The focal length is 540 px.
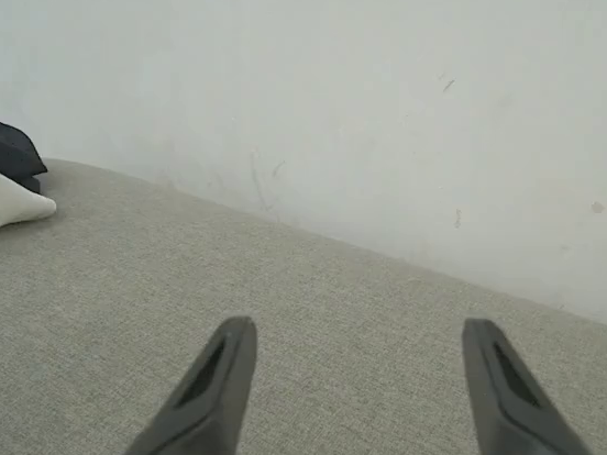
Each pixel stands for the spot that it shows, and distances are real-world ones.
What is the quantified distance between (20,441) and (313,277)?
0.700 ft

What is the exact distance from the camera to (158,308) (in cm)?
36.5

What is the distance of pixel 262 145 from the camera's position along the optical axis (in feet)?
2.143

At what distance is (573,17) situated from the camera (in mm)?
408

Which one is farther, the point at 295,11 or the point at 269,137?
the point at 269,137

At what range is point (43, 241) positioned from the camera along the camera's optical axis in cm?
45.6

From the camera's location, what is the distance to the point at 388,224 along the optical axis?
0.590m

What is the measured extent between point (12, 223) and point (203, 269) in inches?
7.39

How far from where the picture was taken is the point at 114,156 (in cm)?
83.0

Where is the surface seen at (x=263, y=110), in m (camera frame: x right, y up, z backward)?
(-0.044, 0.130, -0.630)

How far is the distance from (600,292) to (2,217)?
518 mm

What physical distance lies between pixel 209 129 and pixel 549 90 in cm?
40.6

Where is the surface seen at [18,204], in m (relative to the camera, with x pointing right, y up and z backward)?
(-0.228, 0.017, -0.463)

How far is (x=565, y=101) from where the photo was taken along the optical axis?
434 mm

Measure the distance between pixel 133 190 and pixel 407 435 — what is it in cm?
41.3

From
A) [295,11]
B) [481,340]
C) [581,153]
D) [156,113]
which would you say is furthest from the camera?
[156,113]

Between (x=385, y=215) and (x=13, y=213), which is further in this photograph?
(x=385, y=215)

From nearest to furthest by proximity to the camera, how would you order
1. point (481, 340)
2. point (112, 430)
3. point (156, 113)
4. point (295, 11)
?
point (481, 340) < point (112, 430) < point (295, 11) < point (156, 113)

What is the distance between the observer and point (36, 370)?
31.0 centimetres

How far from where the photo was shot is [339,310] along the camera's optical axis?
369 mm

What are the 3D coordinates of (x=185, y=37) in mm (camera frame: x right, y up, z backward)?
(-133, 215, -653)

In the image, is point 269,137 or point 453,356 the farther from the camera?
point 269,137

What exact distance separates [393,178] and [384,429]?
33.6 cm
